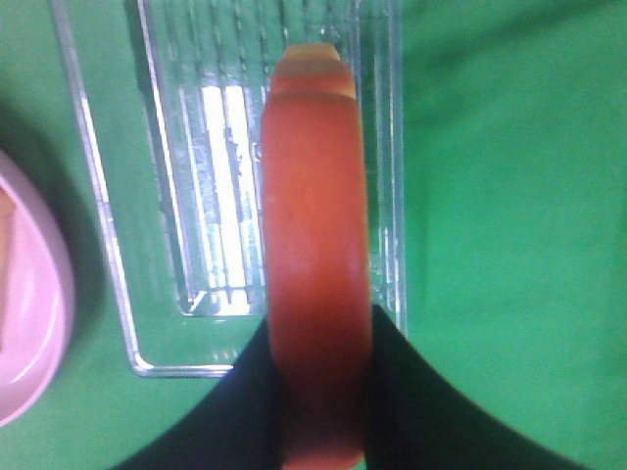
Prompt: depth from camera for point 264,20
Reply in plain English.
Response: Looks like 22.9 cm.

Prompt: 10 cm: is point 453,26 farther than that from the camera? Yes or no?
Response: yes

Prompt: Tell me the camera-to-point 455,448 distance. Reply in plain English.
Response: Somewhere near 6.4 cm.

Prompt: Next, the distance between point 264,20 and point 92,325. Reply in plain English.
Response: Estimated: 19.7 cm.

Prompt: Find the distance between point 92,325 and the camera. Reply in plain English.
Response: 28.9 cm.

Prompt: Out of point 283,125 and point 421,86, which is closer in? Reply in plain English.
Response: Point 283,125.

